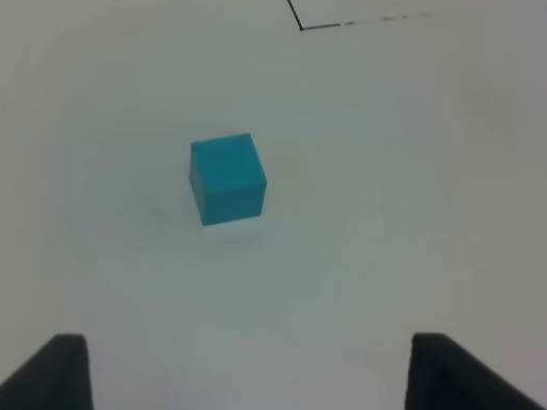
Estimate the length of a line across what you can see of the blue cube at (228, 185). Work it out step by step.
Physical size ≈ 5.5 cm
Edges: (220, 138), (235, 220)
Size in pixels = √((235 - 220)² + (220 - 138)²) = 83 px
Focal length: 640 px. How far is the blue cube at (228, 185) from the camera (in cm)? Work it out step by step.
Depth = focal length · physical size / size in pixels = 640 · 5.5 / 83 = 42.4 cm
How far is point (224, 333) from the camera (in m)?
0.385
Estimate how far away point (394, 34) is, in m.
0.554
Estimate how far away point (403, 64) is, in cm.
53.4
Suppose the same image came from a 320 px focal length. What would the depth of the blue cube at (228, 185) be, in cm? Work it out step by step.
Depth = focal length · physical size / size in pixels = 320 · 5.5 / 83 = 21.2 cm
